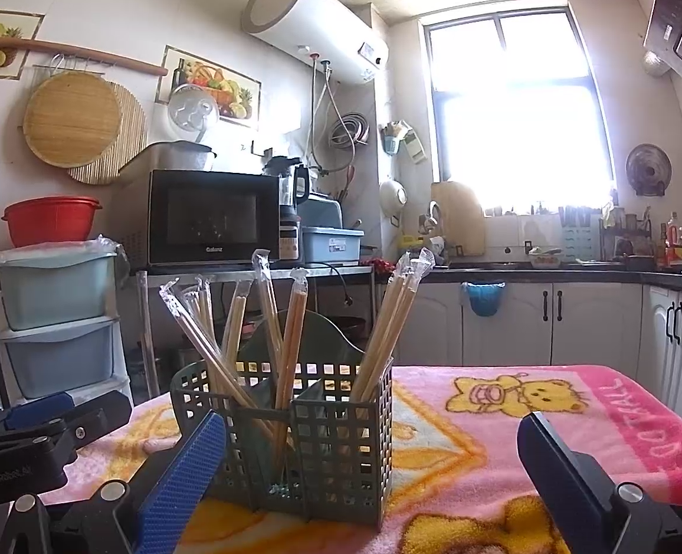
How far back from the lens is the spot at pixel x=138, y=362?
Close to 0.957m.
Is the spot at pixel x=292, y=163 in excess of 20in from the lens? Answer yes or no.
yes
